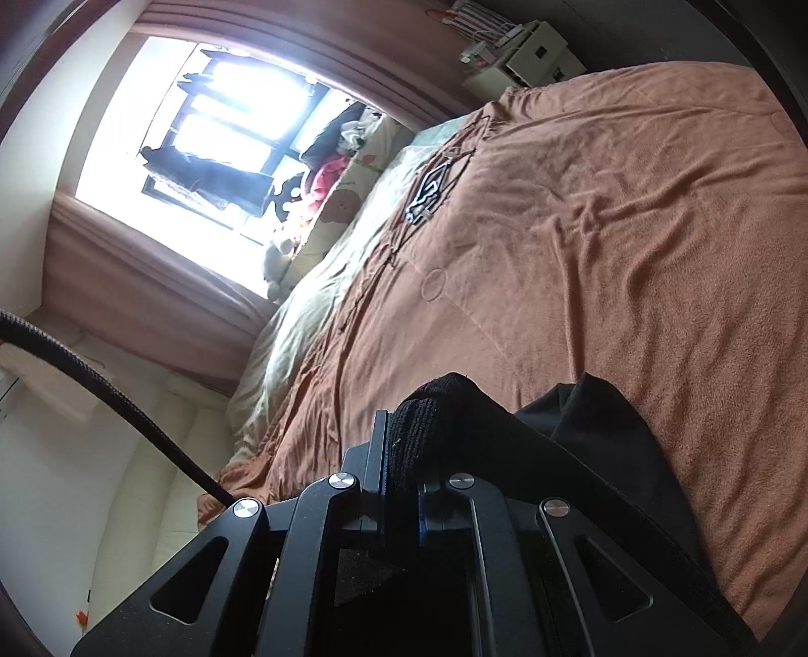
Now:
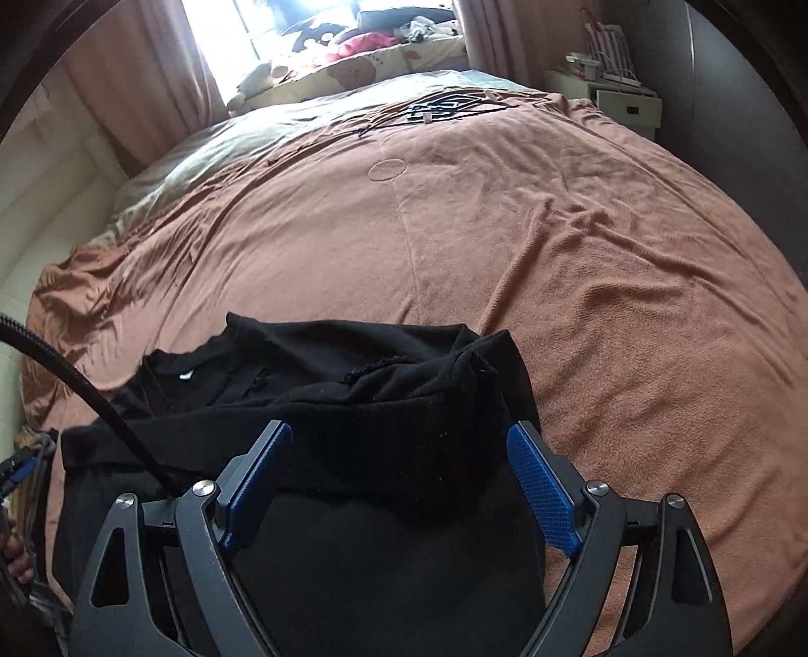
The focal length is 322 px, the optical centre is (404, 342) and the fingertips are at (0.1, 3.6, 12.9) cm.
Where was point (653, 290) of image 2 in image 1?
[671, 234]
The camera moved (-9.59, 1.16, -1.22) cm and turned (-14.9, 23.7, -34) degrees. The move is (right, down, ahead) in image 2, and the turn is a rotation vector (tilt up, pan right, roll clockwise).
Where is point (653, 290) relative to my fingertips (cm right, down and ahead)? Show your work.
In image 1: (671, 234)
Lens distortion: too large to triangulate
Estimated depth: about 21.4 cm
Right of the camera: about 21.6 cm
Down from the camera: about -4.5 cm
From the fingertips = (right, down, depth) - fingertips = (21.6, -4.5, 21.4) - (0.1, 3.6, 12.9) = (21.5, -8.1, 8.5) cm
If I closed now, would that point be between the fingertips? no
